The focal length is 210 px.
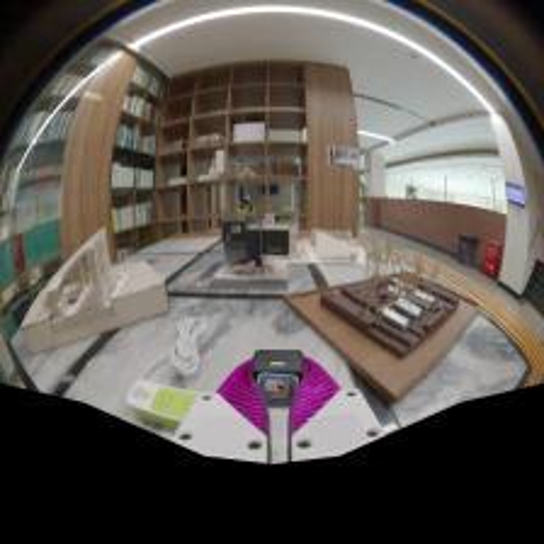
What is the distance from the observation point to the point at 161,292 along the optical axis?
1.719ft

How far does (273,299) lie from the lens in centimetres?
63.5

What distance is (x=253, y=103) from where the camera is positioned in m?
2.573

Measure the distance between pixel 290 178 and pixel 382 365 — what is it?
2.738 meters

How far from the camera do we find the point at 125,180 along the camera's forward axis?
1.816m

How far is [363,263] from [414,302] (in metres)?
0.517

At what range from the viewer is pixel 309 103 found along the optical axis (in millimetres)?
2202

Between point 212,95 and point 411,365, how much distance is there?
3627 millimetres

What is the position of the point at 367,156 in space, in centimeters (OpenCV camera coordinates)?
(331.6, -399.3, 603.7)

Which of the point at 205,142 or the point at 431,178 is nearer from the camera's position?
the point at 205,142

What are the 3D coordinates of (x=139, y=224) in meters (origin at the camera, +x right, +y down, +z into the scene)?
(-1.680, -0.595, 2.259)

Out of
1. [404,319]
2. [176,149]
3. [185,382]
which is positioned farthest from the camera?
[176,149]

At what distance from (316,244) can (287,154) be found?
2435mm

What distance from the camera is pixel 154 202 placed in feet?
8.532

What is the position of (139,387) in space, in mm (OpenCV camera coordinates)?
(-215, 188, 252)

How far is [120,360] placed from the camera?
333 millimetres

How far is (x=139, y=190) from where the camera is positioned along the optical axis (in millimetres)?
2248

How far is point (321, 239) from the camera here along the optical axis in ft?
3.940

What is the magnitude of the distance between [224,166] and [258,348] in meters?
2.646

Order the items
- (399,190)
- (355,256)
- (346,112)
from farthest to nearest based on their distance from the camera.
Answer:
1. (399,190)
2. (346,112)
3. (355,256)

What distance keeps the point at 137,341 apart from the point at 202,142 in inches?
115.31

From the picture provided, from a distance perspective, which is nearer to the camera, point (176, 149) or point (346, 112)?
point (346, 112)

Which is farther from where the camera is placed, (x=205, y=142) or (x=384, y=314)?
(x=205, y=142)
